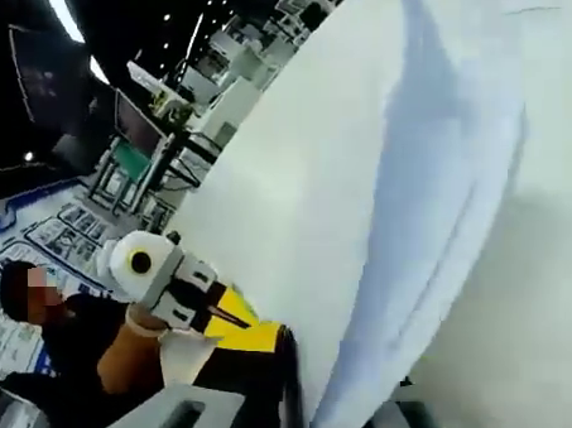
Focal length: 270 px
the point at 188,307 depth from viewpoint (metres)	0.242
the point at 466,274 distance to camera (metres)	0.104
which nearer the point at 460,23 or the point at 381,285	point at 381,285
